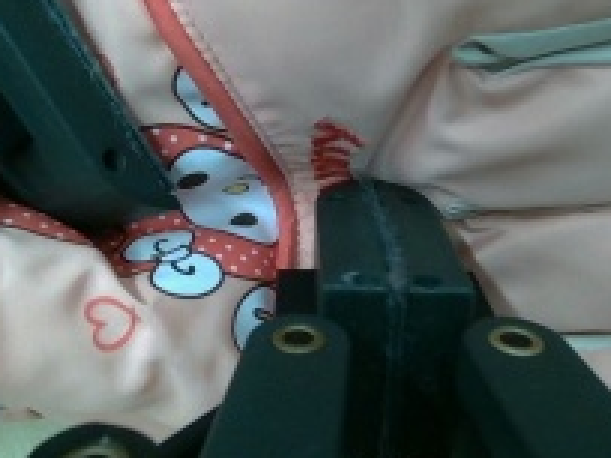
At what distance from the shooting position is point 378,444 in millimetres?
84

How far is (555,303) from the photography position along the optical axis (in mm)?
105

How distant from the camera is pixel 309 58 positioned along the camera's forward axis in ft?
0.330

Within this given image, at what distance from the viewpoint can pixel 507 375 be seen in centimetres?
6.5

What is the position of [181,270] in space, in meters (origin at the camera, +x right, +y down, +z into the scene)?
(-0.021, 0.007, 0.111)

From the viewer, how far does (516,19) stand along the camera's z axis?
0.085m

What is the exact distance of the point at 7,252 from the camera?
0.113 m

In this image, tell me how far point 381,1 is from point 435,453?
6.4 centimetres

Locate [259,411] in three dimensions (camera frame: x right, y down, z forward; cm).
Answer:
(-0.4, 1.6, 6.0)

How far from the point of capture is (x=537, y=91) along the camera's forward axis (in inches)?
3.60

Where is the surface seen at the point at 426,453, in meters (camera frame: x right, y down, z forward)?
(0.015, 0.028, 0.084)

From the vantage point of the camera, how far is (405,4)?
0.096 meters

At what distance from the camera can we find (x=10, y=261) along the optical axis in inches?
4.44

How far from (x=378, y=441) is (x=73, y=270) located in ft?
0.208
